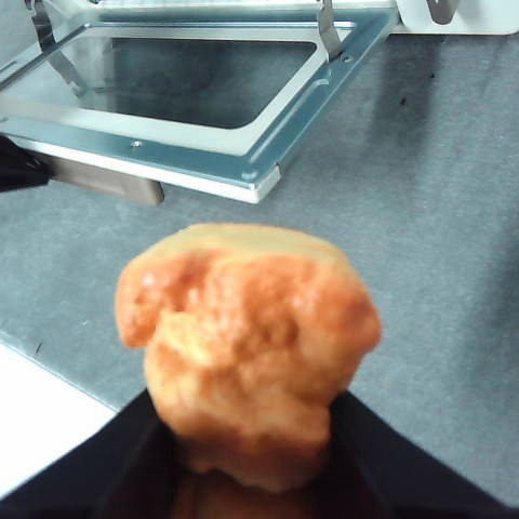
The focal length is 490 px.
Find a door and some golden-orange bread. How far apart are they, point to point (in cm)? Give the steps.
Door: at (255, 162), depth ≈ 21.3 cm
Golden-orange bread: at (250, 336), depth ≈ 8.0 cm
Gap in the image plane ≈ 5.5 cm
Depth gap = 21.3 - 8.0 = 13.3 cm
Distance = √(gap in the image plane² + depth gap²) = √(5.5² + 13.3²) = 14.4 cm
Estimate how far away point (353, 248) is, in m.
0.30
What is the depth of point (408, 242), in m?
0.28
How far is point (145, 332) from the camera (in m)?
0.09
